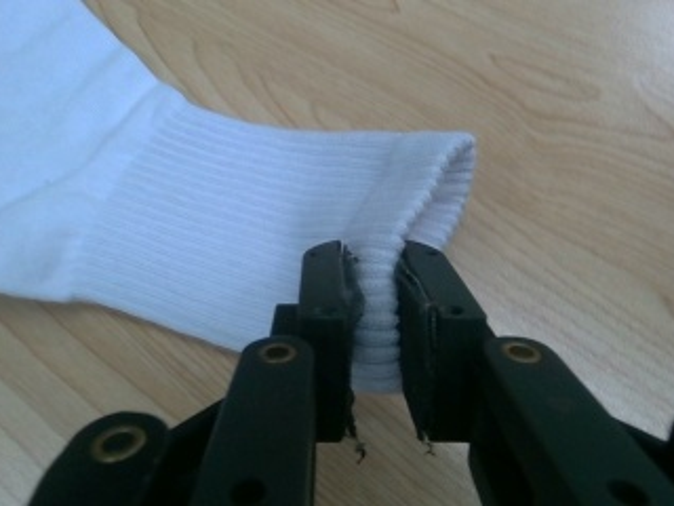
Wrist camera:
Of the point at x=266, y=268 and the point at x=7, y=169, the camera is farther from the point at x=7, y=169.
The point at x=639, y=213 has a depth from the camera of 13.2 centimeters.
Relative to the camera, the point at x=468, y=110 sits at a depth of 14.7 centimeters.
